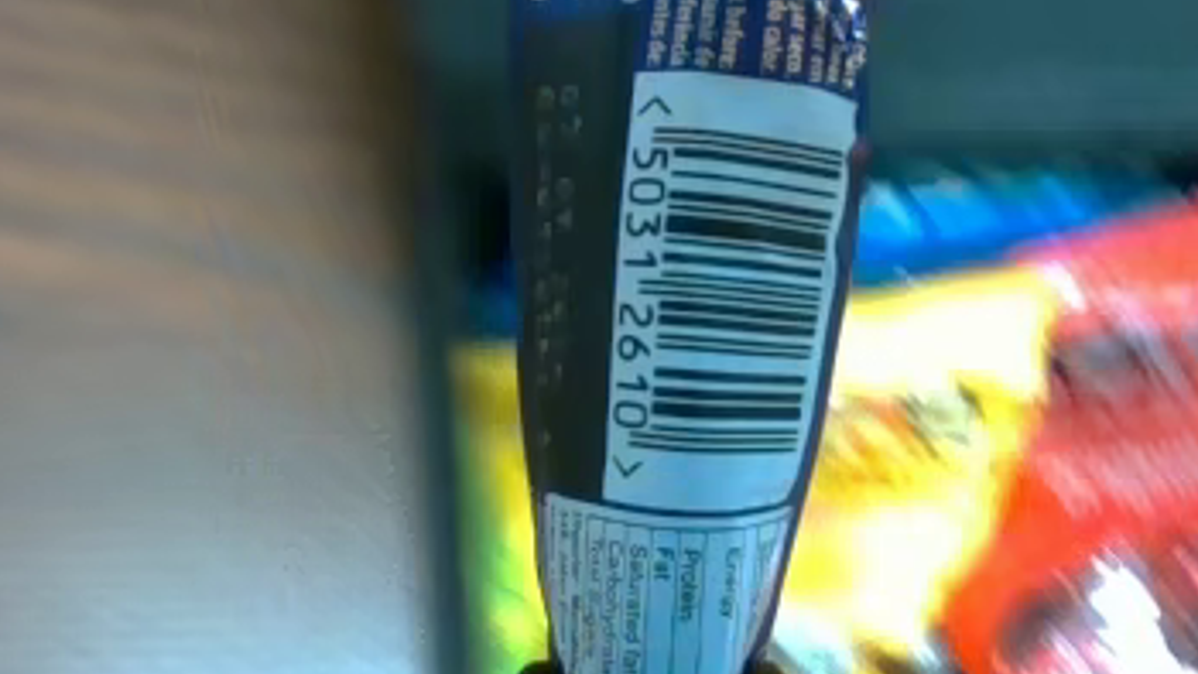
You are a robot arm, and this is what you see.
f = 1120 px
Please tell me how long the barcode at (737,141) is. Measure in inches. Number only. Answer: 1.2
